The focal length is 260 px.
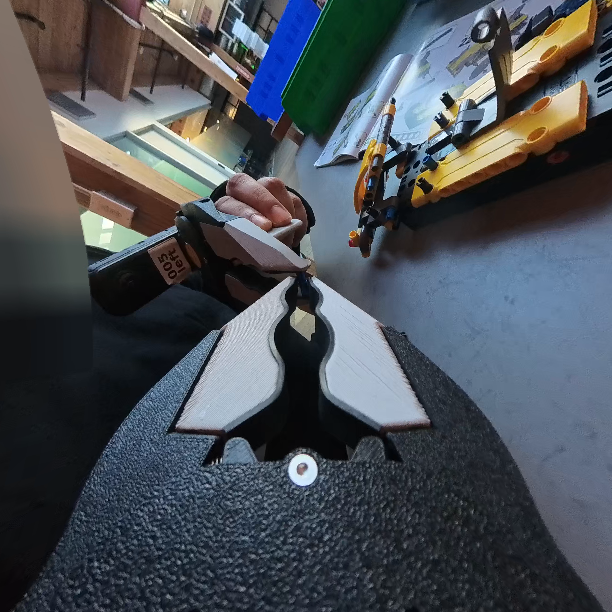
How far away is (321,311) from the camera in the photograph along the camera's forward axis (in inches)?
4.07

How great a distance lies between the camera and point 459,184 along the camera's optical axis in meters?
0.13

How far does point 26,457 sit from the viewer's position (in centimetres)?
18.5

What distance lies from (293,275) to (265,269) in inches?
1.42

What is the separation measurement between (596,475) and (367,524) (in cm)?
8.6

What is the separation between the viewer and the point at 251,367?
8.0 cm

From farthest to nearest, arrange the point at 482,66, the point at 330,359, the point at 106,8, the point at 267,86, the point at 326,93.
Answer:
the point at 106,8 → the point at 267,86 → the point at 326,93 → the point at 482,66 → the point at 330,359

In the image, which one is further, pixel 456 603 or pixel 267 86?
pixel 267 86

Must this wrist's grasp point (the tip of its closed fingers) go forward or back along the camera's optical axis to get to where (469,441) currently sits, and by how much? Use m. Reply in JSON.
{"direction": "back", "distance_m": 0.092}

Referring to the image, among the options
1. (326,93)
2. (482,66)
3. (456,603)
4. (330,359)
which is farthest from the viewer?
(326,93)

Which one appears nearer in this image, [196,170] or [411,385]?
[411,385]

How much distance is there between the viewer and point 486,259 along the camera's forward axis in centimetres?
13.5

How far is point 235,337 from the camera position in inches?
3.60

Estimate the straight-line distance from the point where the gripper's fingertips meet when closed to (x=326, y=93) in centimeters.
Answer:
52.5

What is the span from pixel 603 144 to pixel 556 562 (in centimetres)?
14.6

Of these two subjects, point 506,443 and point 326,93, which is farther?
point 326,93

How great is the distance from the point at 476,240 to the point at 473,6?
0.916 ft

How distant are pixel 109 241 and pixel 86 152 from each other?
202.8 cm

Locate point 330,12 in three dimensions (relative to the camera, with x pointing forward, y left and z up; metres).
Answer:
(0.420, -0.040, 0.480)

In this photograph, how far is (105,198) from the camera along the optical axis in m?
0.79

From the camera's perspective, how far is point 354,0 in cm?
41.6

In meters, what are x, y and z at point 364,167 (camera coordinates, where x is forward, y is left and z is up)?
(0.171, -0.039, 0.092)

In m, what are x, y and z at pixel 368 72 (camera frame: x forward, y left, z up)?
(0.449, -0.110, 0.409)

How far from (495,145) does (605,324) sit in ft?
0.29

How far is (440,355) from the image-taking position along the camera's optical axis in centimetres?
13.5

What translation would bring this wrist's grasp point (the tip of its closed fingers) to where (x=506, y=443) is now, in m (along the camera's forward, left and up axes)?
(-0.054, -0.078, -0.067)

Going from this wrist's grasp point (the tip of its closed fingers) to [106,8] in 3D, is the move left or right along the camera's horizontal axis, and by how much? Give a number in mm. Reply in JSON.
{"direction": "left", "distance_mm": 2765}
